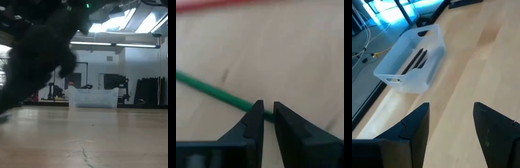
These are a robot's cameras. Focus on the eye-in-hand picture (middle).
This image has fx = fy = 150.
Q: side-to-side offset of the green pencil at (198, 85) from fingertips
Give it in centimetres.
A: 5.1 centimetres left
